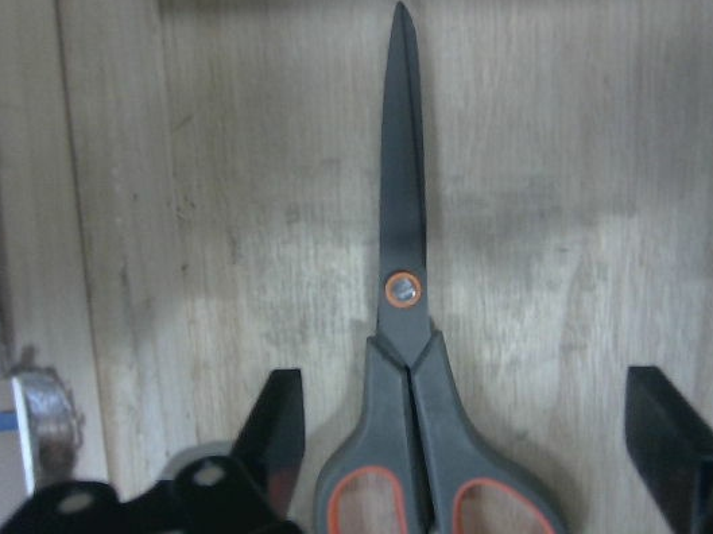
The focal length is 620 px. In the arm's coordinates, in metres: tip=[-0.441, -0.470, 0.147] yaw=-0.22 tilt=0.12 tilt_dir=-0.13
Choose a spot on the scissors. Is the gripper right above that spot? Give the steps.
Scissors: pixel (414, 438)
Where the gripper would land: (447, 402)
Gap right in the picture ≈ -0.010 m
Gap up in the picture ≈ -0.011 m
Picture right, in the arm's axes = (cos(yaw), sin(yaw)) = (cos(-0.22), sin(-0.22)) = (0.976, -0.218)
Picture up, in the arm's axes = (-sin(yaw), cos(yaw)) = (0.218, 0.976)
Move = gap right * picture right + gap up * picture up = -0.010 * (0.976, -0.218) + (-0.011) * (0.218, 0.976) = (-0.012, -0.009) m
New position = tip + move = (-0.441, -0.470) + (-0.012, -0.009) = (-0.453, -0.479) m
Distance to move = sqrt((-0.012)^2 + (-0.009)^2) = 0.015 m
Lined up (within 0.02 m)? 0.015 < 0.02, so yes
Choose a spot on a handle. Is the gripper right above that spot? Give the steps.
Handle: pixel (384, 447)
Where the gripper would land: (447, 402)
Gap right in the picture ≈ -0.019 m
Gap up in the picture ≈ -0.012 m
Picture right, in the arm's axes = (cos(yaw), sin(yaw)) = (cos(-0.22), sin(-0.22)) = (0.976, -0.218)
Picture up, in the arm's axes = (-sin(yaw), cos(yaw)) = (0.218, 0.976)
Move = gap right * picture right + gap up * picture up = -0.019 * (0.976, -0.218) + (-0.012) * (0.218, 0.976) = (-0.021, -0.008) m
New position = tip + move = (-0.441, -0.470) + (-0.021, -0.008) = (-0.462, -0.478) m
Distance to move = sqrt((-0.021)^2 + (-0.008)^2) = 0.022 m
Lined up (within 0.02 m)? 0.022 >= 0.02, so no
